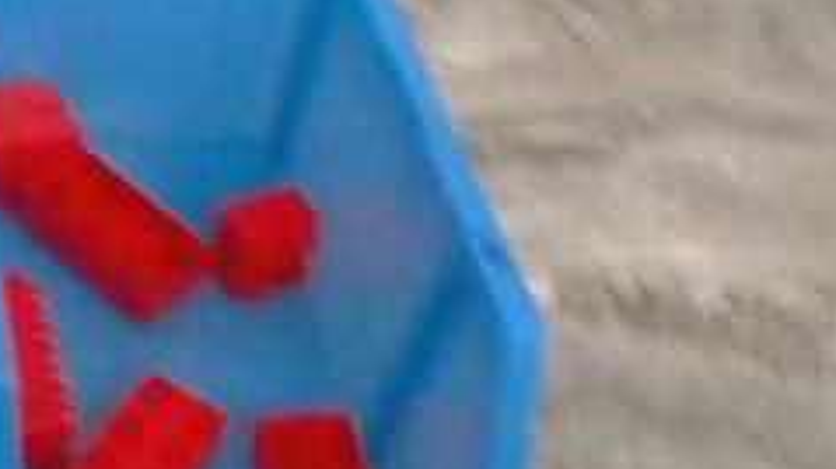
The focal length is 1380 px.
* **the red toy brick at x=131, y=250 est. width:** 1.4in
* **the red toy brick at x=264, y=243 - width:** 1.4in
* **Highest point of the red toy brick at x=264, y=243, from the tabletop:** 1.4in
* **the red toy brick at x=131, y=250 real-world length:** 3.0in
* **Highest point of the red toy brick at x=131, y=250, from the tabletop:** 1.1in
